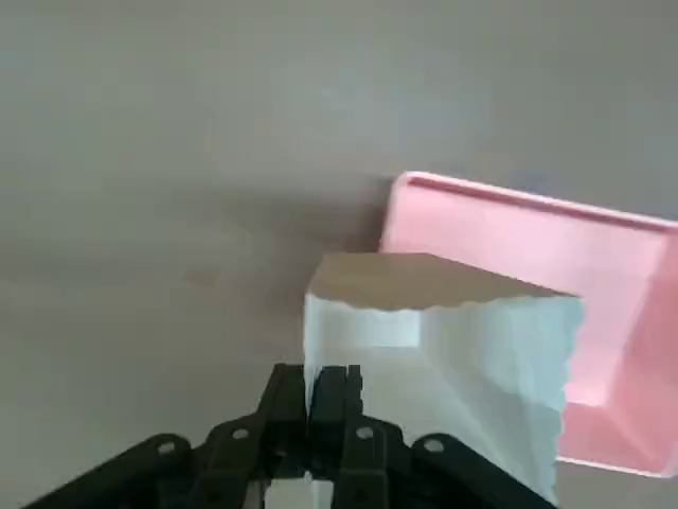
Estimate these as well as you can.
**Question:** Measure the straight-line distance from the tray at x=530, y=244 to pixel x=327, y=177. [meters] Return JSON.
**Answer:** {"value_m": 0.229}

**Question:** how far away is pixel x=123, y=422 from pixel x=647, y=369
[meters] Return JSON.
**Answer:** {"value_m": 0.605}

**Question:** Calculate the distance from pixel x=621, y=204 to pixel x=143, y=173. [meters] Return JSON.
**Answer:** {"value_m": 0.505}

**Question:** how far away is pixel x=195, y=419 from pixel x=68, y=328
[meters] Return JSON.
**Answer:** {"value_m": 0.181}

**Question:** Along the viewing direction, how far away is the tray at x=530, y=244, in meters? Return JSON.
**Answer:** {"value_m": 0.440}

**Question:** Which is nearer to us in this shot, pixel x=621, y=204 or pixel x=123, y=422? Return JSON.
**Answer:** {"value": "pixel x=621, y=204"}

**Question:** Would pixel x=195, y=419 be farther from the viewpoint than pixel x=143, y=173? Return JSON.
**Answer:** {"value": true}

